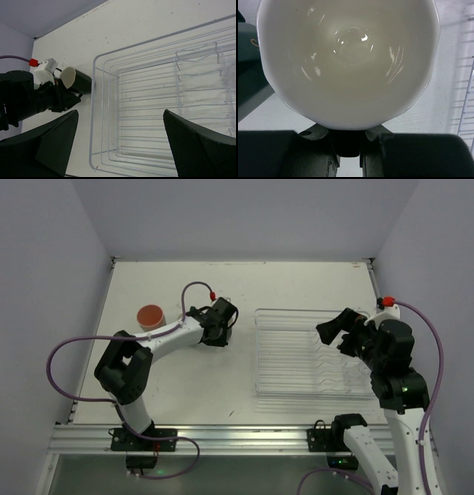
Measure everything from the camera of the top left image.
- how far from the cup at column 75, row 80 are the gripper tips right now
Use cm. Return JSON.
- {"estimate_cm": 34.8}
